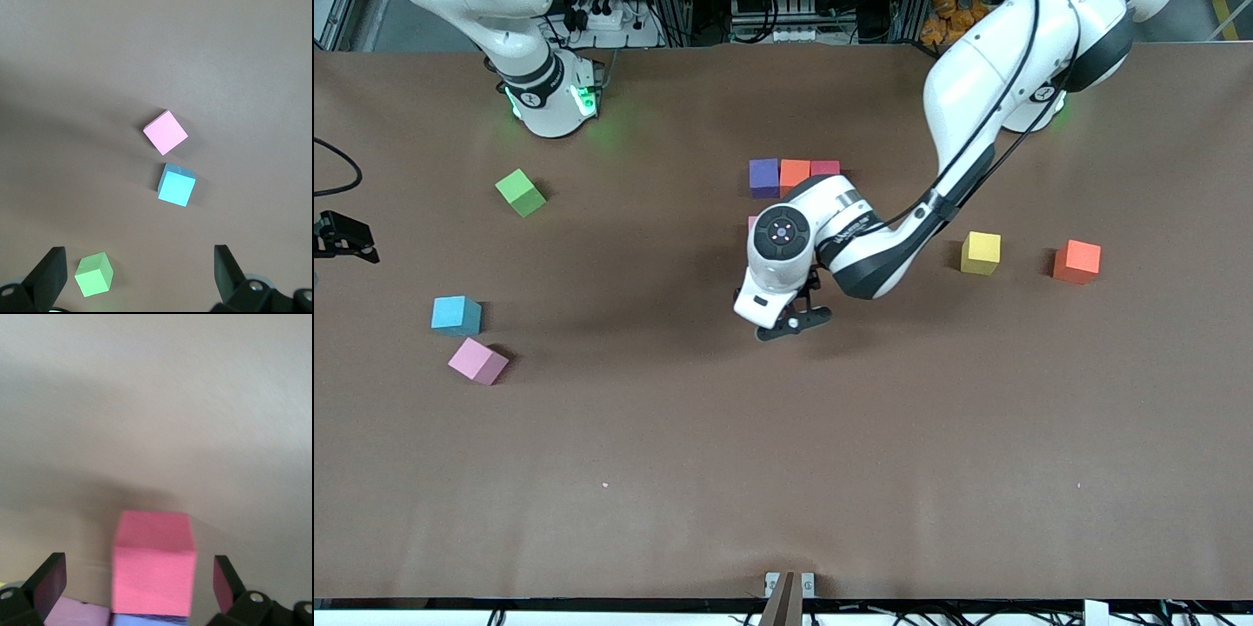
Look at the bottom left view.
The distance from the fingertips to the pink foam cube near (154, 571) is 10 mm.
